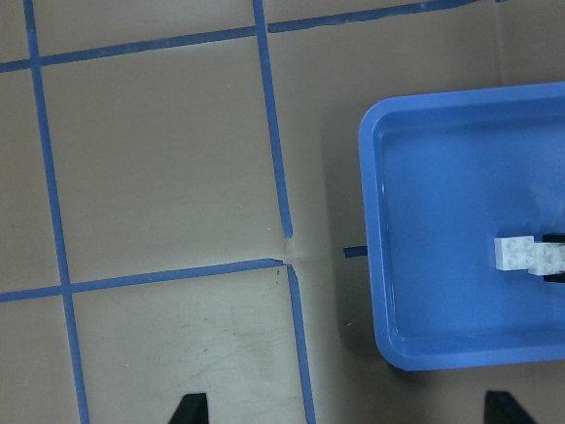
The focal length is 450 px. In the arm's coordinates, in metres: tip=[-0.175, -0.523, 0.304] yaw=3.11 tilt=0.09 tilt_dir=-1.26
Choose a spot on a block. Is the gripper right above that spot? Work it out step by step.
Block: pixel (512, 250)
Going straight down, the gripper lands at: (334, 283)
Gap right in the picture ≈ 0.175 m
Gap up in the picture ≈ 0.034 m
Picture right, in the arm's axes = (cos(yaw), sin(yaw)) = (cos(3.11), sin(3.11)) = (-1.000, 0.032)
Picture up, in the arm's axes = (-sin(yaw), cos(yaw)) = (-0.032, -1.000)
Move = gap right * picture right + gap up * picture up = 0.175 * (-1.000, 0.032) + 0.034 * (-0.032, -1.000) = (-0.176, -0.028) m
New position = tip + move = (-0.175, -0.523) + (-0.176, -0.028) = (-0.351, -0.551) m
Distance to move = sqrt((-0.176)^2 + (-0.028)^2) = 0.178 m
Lined up (within 0.02 m)? 0.178 >= 0.02, so no
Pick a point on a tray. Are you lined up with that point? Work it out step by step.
Tray: pixel (465, 169)
Going straight down, the gripper lands at: (334, 283)
Gap right in the picture ≈ 0.135 m
Gap up in the picture ≈ 0.115 m
Picture right, in the arm's axes = (cos(yaw), sin(yaw)) = (cos(3.11), sin(3.11)) = (-1.000, 0.032)
Picture up, in the arm's axes = (-sin(yaw), cos(yaw)) = (-0.032, -1.000)
Move = gap right * picture right + gap up * picture up = 0.135 * (-1.000, 0.032) + 0.115 * (-0.032, -1.000) = (-0.139, -0.111) m
New position = tip + move = (-0.175, -0.523) + (-0.139, -0.111) = (-0.314, -0.634) m
Distance to move = sqrt((-0.139)^2 + (-0.111)^2) = 0.178 m
Lined up (within 0.02 m)? 0.178 >= 0.02, so no
